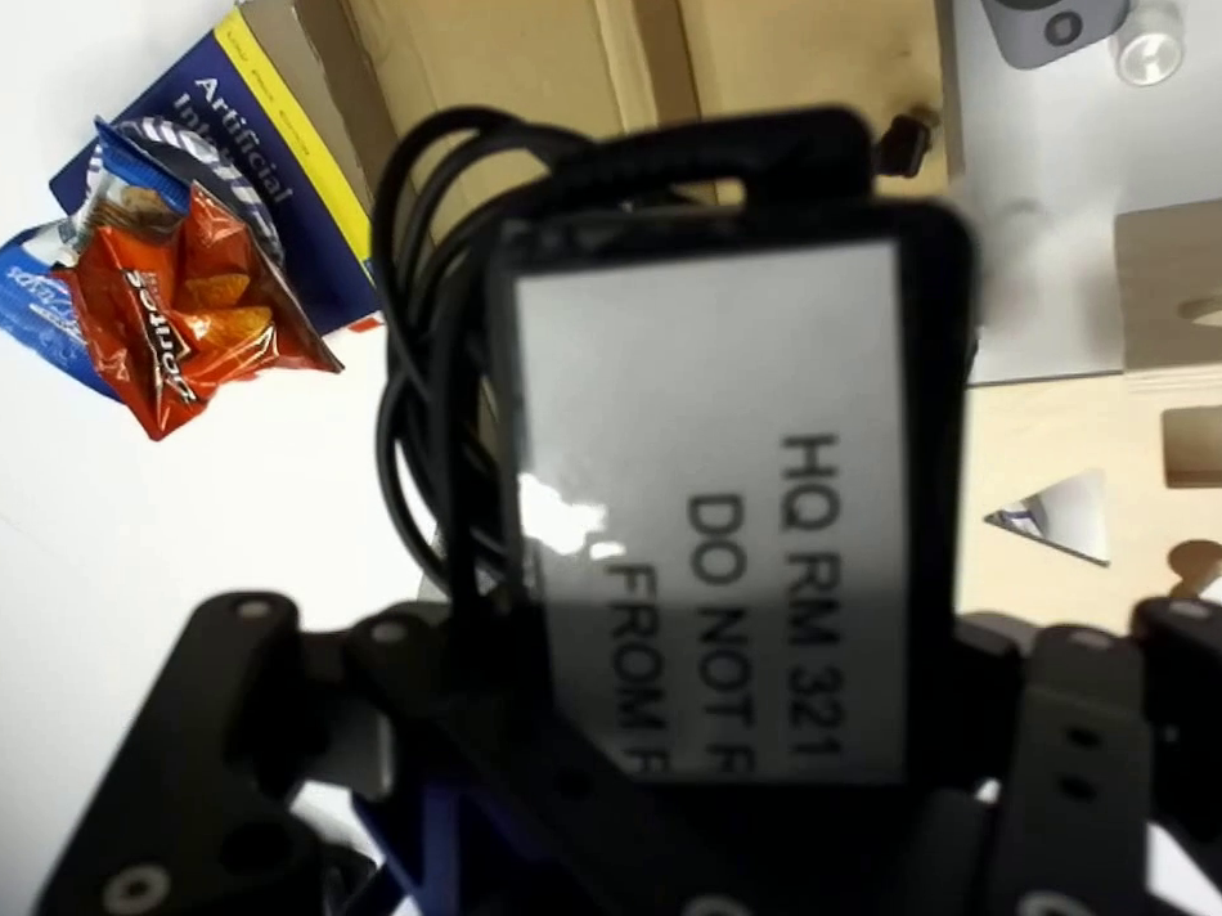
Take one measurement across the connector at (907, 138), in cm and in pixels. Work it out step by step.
Physical span ≈ 3.2 cm
Edges: (888, 177), (923, 107)
Span in the image = √((923 − 888)² + (177 − 107)²) = 78 px
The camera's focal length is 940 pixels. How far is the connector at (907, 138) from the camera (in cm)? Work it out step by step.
Depth = focal length × physical span / span in the image = 940 × 3.2 / 78 = 38.6 cm
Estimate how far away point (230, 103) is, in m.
0.551
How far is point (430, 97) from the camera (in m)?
0.441
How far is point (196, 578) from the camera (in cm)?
90.7
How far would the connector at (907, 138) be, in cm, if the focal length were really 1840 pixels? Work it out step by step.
Depth = focal length × physical span / span in the image = 1840 × 3.2 / 78 = 75.5 cm
